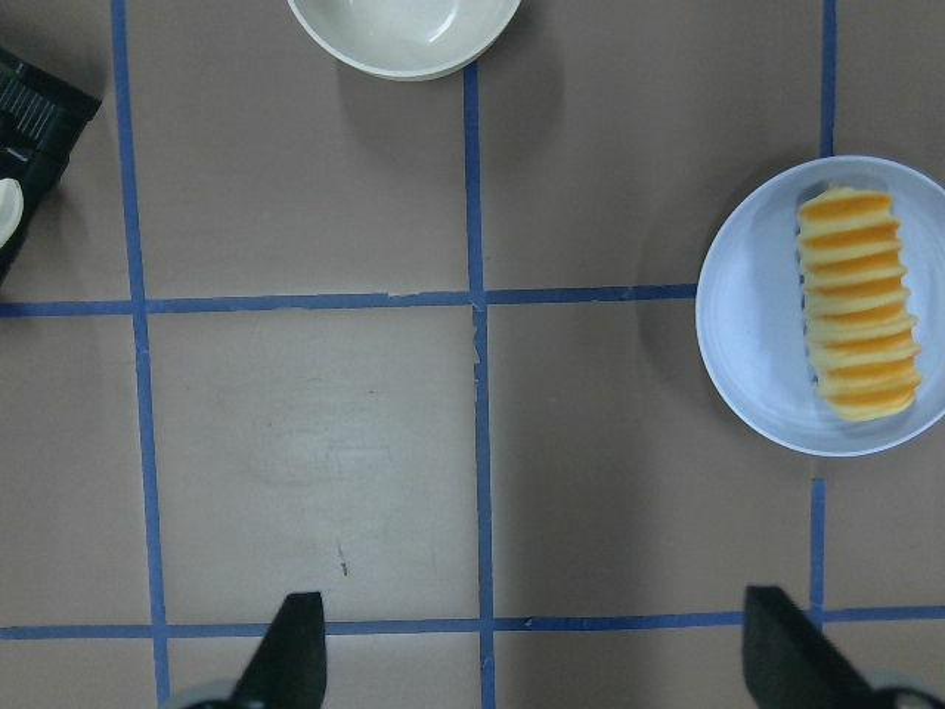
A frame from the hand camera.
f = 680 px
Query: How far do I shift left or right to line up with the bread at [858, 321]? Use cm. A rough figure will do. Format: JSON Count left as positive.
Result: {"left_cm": -23}
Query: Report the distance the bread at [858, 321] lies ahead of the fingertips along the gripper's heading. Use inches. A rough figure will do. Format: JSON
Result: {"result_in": 11}
